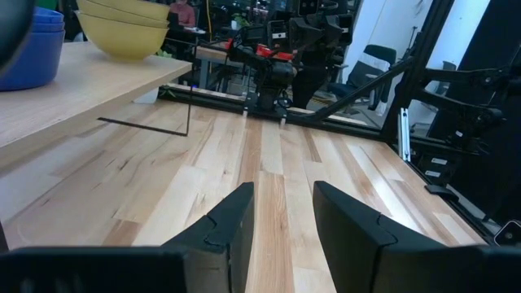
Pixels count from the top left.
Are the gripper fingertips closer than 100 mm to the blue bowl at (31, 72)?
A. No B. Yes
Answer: A
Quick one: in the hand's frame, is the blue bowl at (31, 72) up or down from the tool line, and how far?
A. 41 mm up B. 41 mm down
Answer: A
